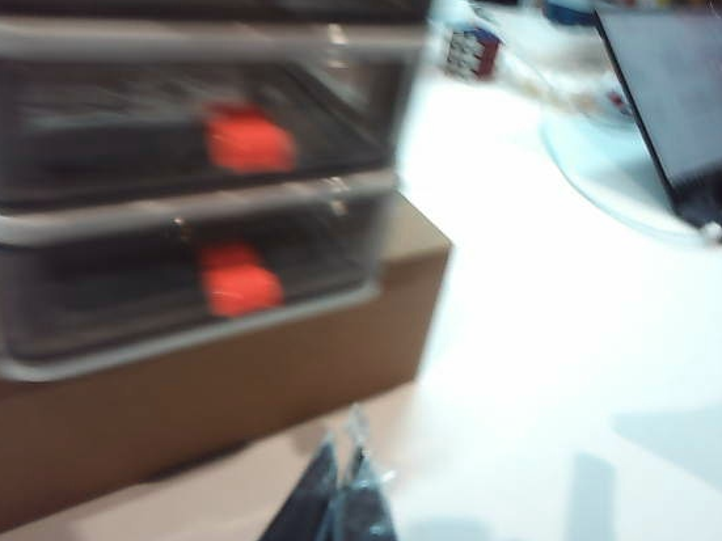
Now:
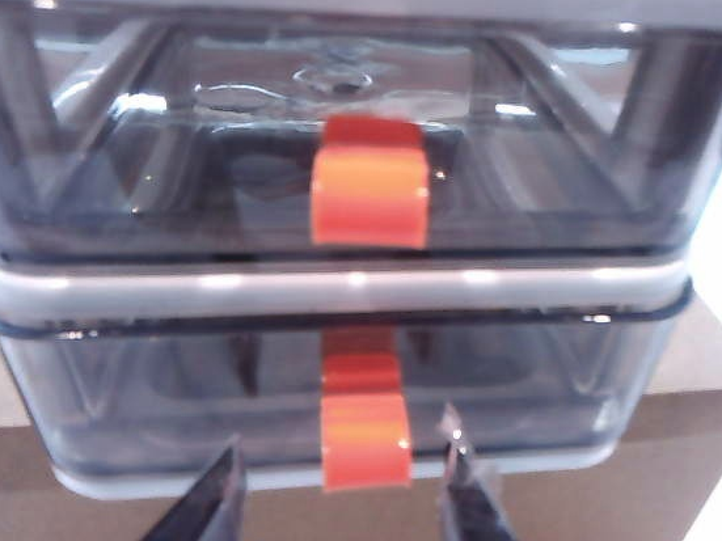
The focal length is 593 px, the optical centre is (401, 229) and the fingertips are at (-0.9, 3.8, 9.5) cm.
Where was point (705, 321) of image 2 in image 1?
[411, 216]
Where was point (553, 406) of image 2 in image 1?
[334, 265]
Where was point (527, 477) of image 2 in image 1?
[327, 318]
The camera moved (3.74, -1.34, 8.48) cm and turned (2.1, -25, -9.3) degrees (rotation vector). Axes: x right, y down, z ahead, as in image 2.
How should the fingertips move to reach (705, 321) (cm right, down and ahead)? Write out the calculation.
In image 1: (411, 216)
Lens distortion: small
Corrected for the turn = (411, 216) rotated by (-2.1, 25, 9.3) degrees = (689, 263)
Parallax in y = 263 - 321 = -58 px
Pixels from centre = 263 - 229 = 34 px
Depth = (focal length × move down - pixels from centre × move ahead) / parallax = (593 × (-1.34) - 34 × 8.48) / (-58) = (-794.62 - 288.32) / (-58) = -1082.94 / (-58) = 18.7 cm
Right of the camera = (x - centre x) × depth / focal length = (705 - 401) × 18.7 / 593 = 9.6 cm
Down from the camera = (y - centre y) × depth / focal length = (321 - 229) × 18.7 / 593 = 2.9 cm
From the fingertips = (right, down, depth) - fingertips = (9.6, 2.9, 18.7) - (-0.9, 3.8, 9.5) = (10.5, -0.9, 9.2) cm
Between the fingers? no
